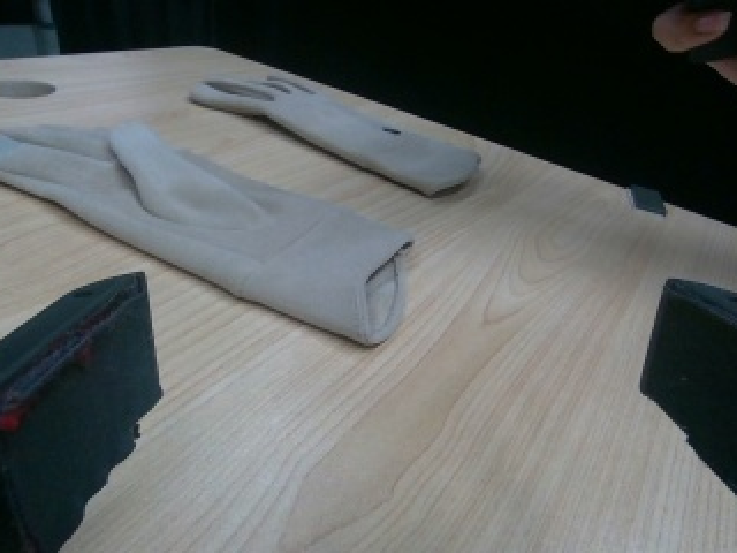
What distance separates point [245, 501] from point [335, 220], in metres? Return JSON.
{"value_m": 0.152}
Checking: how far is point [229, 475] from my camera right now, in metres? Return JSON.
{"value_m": 0.140}
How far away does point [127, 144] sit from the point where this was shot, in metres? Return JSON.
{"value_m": 0.265}
